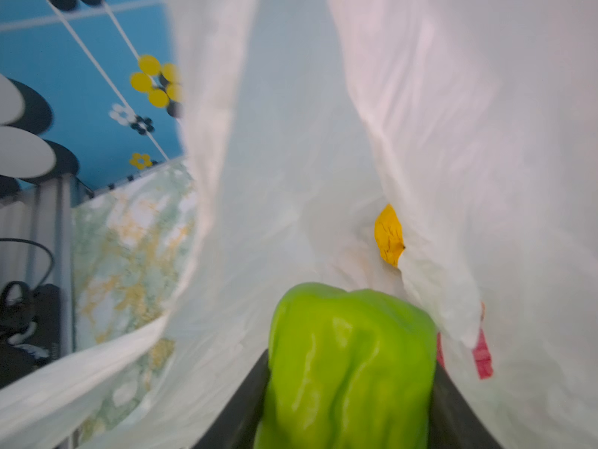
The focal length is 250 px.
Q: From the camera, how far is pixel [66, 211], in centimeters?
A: I'd say 43.0 centimeters.
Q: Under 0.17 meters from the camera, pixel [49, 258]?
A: No.
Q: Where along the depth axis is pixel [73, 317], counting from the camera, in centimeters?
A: The camera is 32.6 centimeters from pixel [73, 317].
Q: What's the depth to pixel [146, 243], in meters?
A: I'd estimate 0.368 meters.
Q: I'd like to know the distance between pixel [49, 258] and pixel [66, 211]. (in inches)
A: Around 3.1 inches, point to point.
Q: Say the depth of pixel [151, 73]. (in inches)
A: Pixel [151, 73] sits about 17.3 inches away.
